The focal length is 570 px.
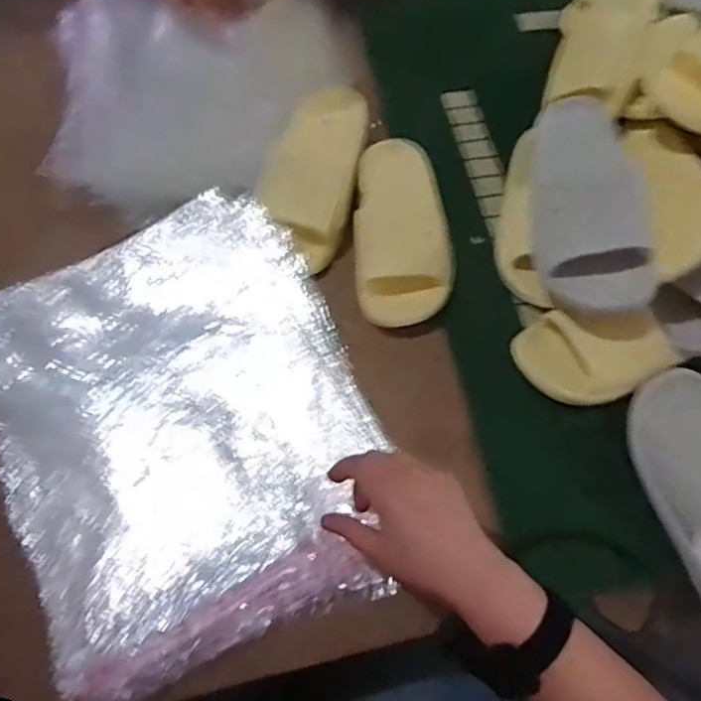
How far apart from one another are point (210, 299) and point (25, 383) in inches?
7.64

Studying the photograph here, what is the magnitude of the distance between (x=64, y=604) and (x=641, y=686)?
1.479ft

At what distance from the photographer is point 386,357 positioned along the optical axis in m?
0.603

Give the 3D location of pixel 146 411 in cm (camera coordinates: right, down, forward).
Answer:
(-19.8, 6.1, 57.4)

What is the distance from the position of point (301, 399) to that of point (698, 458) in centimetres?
38.7

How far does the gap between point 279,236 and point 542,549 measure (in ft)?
1.385

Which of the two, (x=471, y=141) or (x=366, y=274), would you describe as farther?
(x=471, y=141)

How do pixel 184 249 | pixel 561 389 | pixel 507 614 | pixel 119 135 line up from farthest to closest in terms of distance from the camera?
pixel 119 135
pixel 184 249
pixel 561 389
pixel 507 614

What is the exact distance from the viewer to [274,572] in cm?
49.6

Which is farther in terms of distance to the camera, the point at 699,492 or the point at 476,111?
the point at 476,111

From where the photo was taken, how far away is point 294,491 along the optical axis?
0.526 meters

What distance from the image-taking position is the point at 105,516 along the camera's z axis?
523mm

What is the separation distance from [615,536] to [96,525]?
493mm

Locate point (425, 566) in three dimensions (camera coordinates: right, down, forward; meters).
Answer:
(0.054, 0.155, 0.399)

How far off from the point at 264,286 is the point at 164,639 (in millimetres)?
347

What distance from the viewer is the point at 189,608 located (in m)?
0.485

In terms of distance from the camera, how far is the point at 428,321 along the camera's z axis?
0.626m

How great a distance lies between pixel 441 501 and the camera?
402 millimetres

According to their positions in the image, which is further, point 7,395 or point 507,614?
point 7,395

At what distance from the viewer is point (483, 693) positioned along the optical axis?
22.30 inches

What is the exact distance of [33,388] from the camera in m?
0.586

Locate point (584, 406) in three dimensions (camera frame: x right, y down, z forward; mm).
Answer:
(241, 58, 567)

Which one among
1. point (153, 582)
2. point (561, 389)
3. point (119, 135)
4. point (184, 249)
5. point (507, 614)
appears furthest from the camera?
point (119, 135)
